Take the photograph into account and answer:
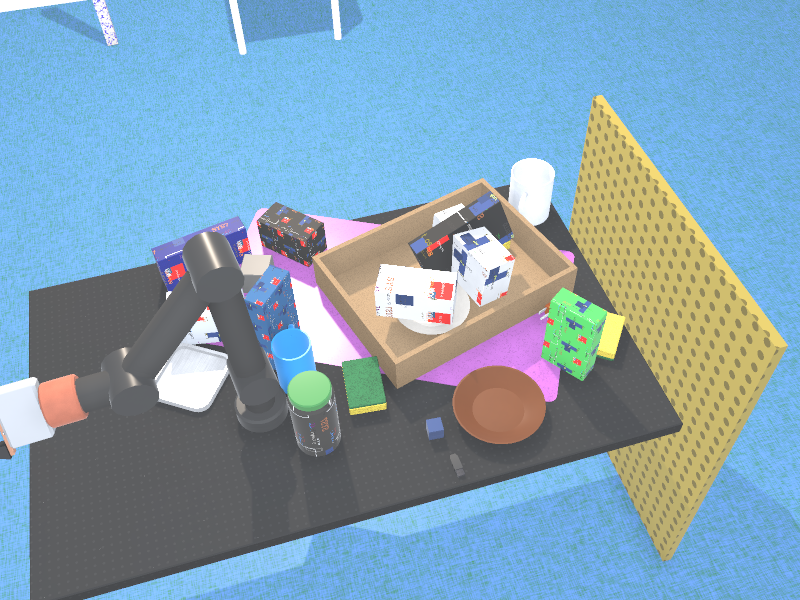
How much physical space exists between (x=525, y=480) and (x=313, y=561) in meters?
0.550

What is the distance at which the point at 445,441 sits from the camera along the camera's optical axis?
55.53 inches

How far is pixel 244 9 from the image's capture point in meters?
3.486

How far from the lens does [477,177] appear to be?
2.779 meters

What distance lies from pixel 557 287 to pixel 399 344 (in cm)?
31.4

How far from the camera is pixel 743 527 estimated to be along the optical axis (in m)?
1.969

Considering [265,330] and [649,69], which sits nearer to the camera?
[265,330]

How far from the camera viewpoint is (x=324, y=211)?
2695 millimetres

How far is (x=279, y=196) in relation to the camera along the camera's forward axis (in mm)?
2746

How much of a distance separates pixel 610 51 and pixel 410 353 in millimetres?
2218

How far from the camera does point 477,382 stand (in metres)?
1.469

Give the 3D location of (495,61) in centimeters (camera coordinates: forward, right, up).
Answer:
(319.9, 36.6, 91.4)

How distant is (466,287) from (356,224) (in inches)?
12.53

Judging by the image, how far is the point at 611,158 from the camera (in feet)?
5.558

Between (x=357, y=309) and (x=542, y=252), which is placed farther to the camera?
(x=542, y=252)

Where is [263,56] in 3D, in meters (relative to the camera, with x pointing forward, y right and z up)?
(3.263, -0.534, 0.952)

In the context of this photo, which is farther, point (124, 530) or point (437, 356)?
point (437, 356)
